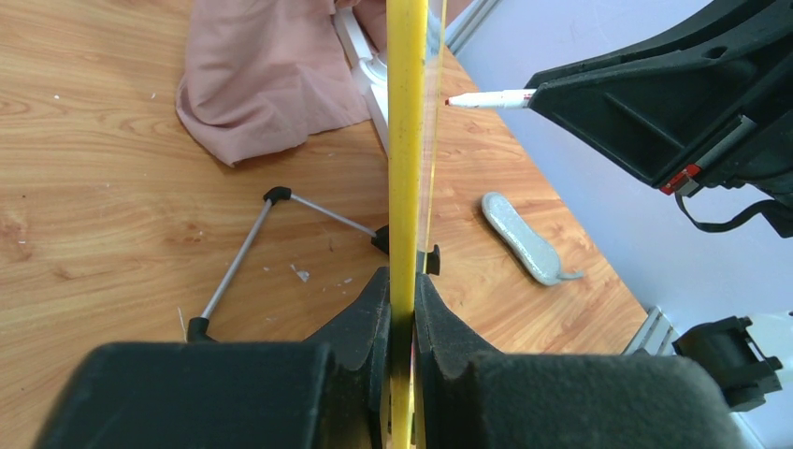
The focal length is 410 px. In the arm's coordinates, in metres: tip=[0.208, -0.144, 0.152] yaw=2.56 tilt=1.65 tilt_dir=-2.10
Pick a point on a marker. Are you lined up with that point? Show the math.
Marker: pixel (505, 98)
Where the gripper would land if it went straight down: (257, 409)
Gap right in the image ≈ 0.033 m
Gap up in the image ≈ 0.105 m
Image right, in the arm's axes = (cos(yaw), sin(yaw)) = (cos(2.56), sin(2.56)) = (-0.836, 0.549)
Image up, in the arm's axes = (-sin(yaw), cos(yaw)) = (-0.549, -0.836)
Move = gap right · image right + gap up · image up = 0.033 · (-0.836, 0.549) + 0.105 · (-0.549, -0.836) = (-0.085, -0.070) m
New position = tip + move = (0.208, -0.144) + (-0.085, -0.070) = (0.123, -0.214) m
Length of the move = √((-0.085)² + (-0.070)²) = 0.110 m
Lined up (within 0.02 m)? 0.110 ≥ 0.02, so no
